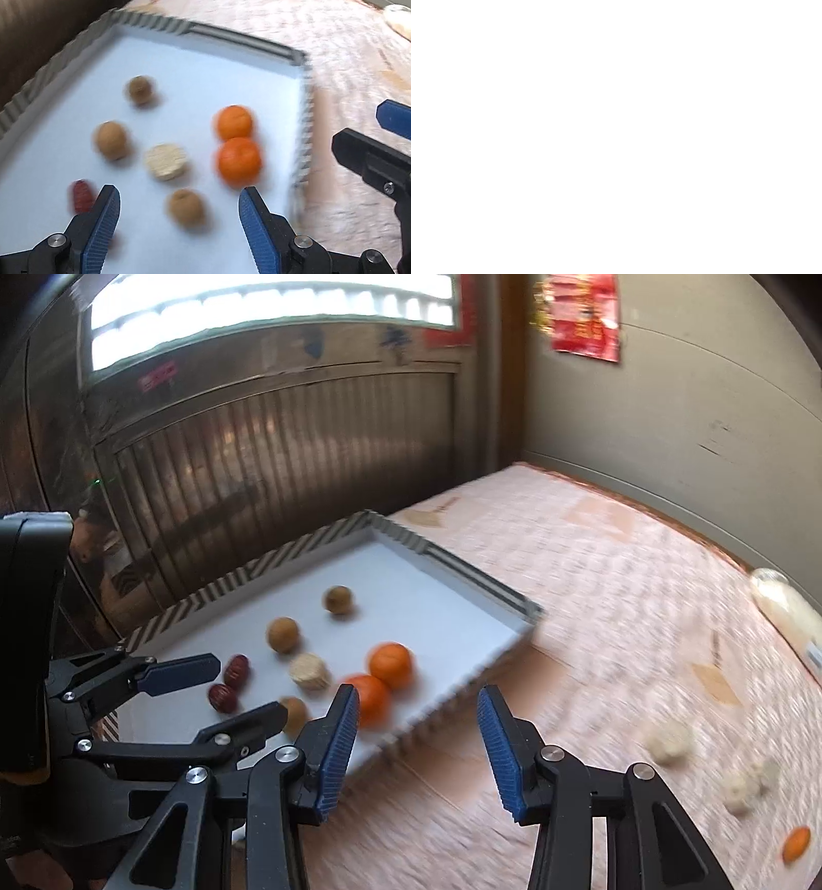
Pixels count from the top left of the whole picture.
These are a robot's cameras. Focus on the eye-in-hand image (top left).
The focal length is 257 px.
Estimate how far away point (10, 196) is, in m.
0.164
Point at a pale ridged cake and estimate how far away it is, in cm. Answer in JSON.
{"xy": [165, 161], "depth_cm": 17.0}
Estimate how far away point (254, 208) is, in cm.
9.8
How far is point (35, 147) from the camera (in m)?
0.193
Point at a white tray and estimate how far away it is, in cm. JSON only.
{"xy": [165, 55], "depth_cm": 26.7}
